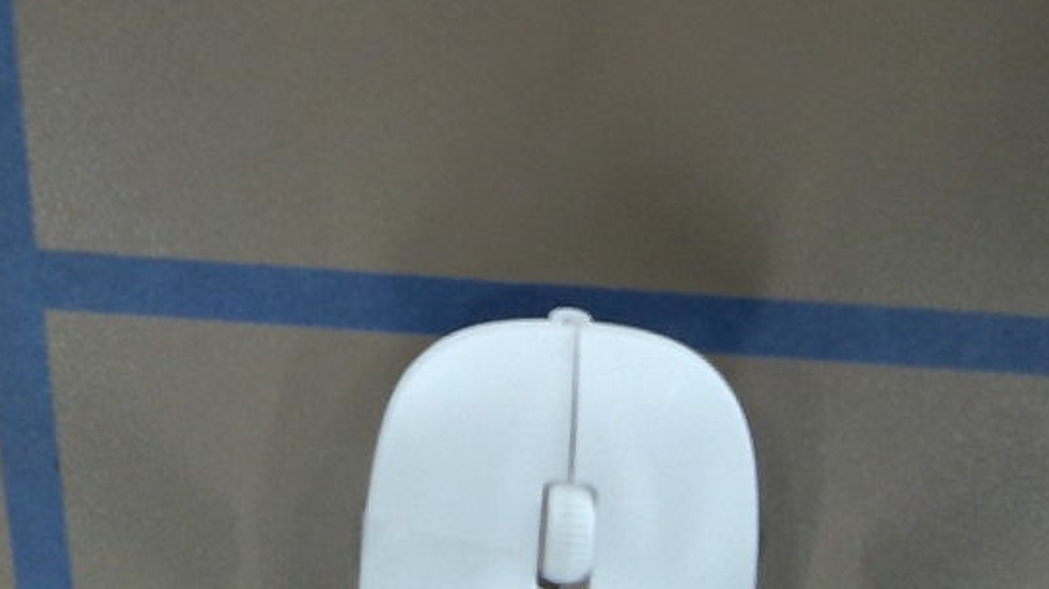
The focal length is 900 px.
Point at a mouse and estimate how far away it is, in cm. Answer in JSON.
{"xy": [563, 501], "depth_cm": 12.1}
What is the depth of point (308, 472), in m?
0.149
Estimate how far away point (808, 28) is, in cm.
12.7
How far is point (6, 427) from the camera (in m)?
0.148
